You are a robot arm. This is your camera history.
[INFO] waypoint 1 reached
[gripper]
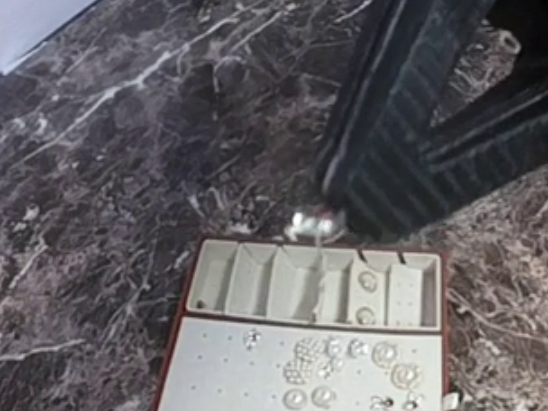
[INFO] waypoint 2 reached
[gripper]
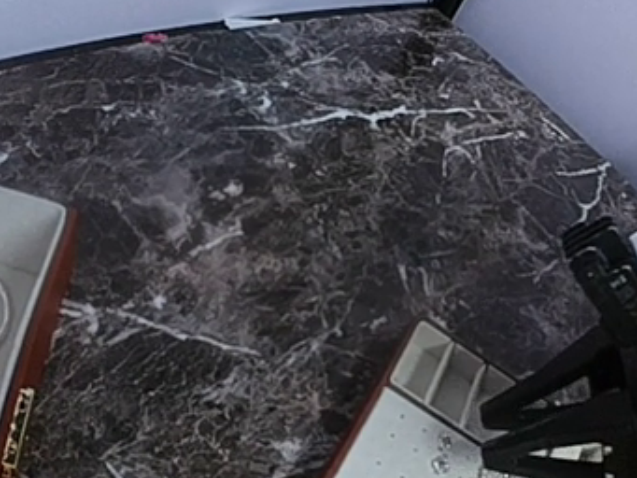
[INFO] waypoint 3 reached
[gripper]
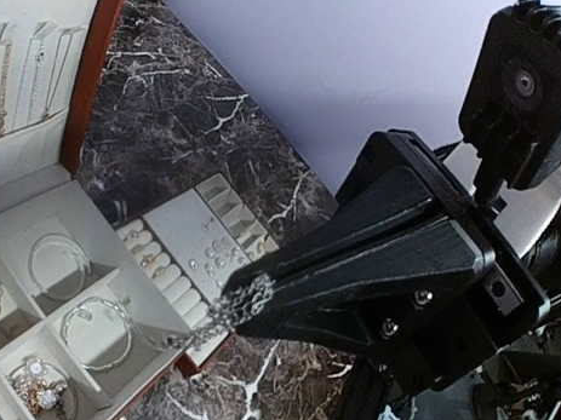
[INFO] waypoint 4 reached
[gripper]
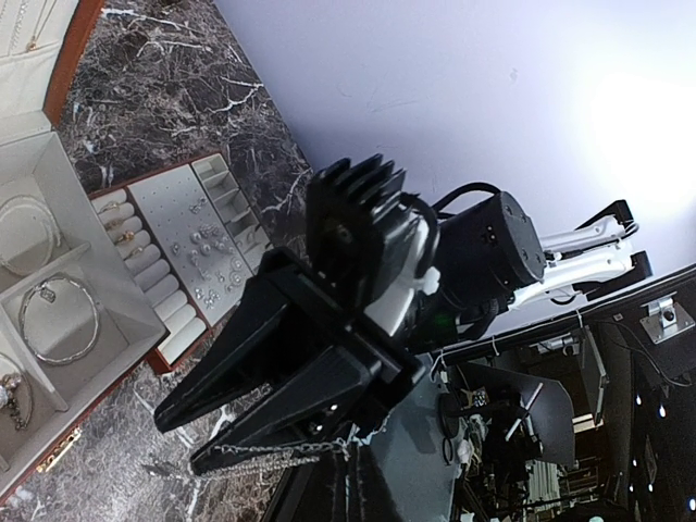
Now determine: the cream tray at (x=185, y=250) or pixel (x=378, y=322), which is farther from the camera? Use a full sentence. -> Seen from the camera, of the cream tray at (x=185, y=250) and pixel (x=378, y=322) the further one is the cream tray at (x=185, y=250).
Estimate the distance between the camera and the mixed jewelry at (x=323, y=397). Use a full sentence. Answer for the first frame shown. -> The mixed jewelry at (x=323, y=397) lies at roughly 31.1 cm from the camera.
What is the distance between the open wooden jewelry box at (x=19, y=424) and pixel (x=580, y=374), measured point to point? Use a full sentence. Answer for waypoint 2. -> The distance from the open wooden jewelry box at (x=19, y=424) to pixel (x=580, y=374) is 25.7 cm.
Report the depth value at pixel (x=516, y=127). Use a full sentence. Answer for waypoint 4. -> Seen from the camera, pixel (x=516, y=127) lies at a depth of 57.4 cm.
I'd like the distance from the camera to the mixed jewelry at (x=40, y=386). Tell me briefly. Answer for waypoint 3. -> The depth of the mixed jewelry at (x=40, y=386) is 25.4 cm.
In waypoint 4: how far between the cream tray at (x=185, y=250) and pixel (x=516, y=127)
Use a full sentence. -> Between the cream tray at (x=185, y=250) and pixel (x=516, y=127), the distance is 56.3 cm.
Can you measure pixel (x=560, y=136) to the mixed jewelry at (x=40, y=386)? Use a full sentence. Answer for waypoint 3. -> The actual distance between pixel (x=560, y=136) and the mixed jewelry at (x=40, y=386) is close to 33.6 cm.
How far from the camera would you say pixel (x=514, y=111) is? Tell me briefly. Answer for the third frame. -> The image puts pixel (x=514, y=111) at a depth of 10.8 cm.
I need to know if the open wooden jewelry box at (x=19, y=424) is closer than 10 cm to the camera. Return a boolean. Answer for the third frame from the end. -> False
